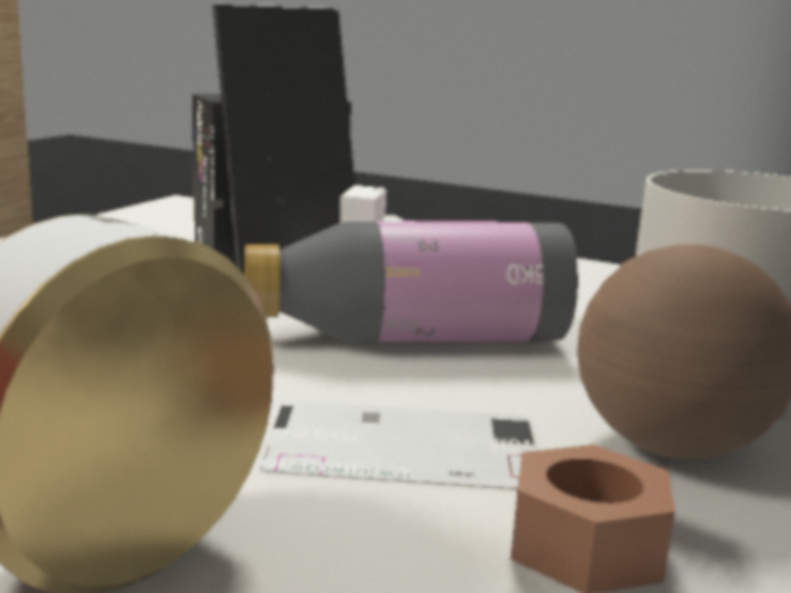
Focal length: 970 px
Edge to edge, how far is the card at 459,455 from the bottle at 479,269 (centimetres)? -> Approx. 4.9 centimetres
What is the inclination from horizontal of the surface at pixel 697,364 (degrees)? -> Approx. 77 deg
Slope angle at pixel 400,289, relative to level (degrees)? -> Approx. 81 deg
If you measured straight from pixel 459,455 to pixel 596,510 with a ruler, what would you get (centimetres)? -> Approx. 7.4 centimetres
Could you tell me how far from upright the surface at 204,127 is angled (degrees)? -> Approx. 0 deg
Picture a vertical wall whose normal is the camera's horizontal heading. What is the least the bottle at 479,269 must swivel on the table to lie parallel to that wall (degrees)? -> Approx. 9 deg
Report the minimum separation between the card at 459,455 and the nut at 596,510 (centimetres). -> Approx. 1.2 centimetres
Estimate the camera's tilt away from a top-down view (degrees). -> Approx. 73 deg
